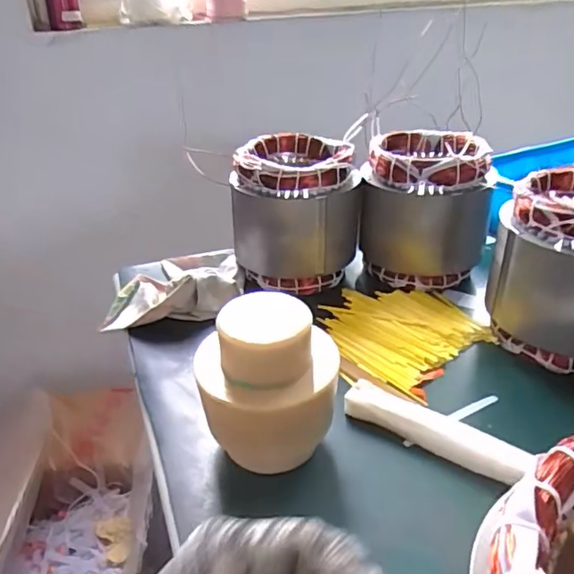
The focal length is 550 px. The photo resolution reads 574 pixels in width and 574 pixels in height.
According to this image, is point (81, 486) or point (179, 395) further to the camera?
point (81, 486)

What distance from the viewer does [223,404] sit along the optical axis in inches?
15.69

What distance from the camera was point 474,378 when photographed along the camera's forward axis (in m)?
0.54

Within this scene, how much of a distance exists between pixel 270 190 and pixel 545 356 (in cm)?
32.6

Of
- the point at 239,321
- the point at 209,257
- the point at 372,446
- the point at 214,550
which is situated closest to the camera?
the point at 214,550

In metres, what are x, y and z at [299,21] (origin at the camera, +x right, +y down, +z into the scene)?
(0.023, -0.506, 1.049)

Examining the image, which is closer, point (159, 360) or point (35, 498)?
point (159, 360)

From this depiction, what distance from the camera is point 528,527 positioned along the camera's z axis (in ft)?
0.70

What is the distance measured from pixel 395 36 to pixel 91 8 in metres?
0.61

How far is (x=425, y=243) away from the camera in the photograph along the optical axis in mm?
757

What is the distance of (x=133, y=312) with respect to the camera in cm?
64.9

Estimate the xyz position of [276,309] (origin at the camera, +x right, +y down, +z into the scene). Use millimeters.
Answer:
(-8, 17, 420)

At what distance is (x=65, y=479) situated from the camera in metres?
1.05

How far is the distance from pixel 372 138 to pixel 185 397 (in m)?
0.39

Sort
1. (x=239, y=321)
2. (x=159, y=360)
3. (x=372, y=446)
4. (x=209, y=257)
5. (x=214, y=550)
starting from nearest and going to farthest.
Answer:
(x=214, y=550)
(x=239, y=321)
(x=372, y=446)
(x=159, y=360)
(x=209, y=257)

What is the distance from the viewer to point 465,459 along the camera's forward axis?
451 millimetres

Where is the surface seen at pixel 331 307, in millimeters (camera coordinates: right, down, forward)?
(50, 23, 633)

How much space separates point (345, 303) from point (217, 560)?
465 mm

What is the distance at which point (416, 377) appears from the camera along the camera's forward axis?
54.4 centimetres

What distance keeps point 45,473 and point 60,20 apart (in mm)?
840

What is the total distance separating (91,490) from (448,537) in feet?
2.64

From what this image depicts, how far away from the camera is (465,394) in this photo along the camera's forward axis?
521 millimetres
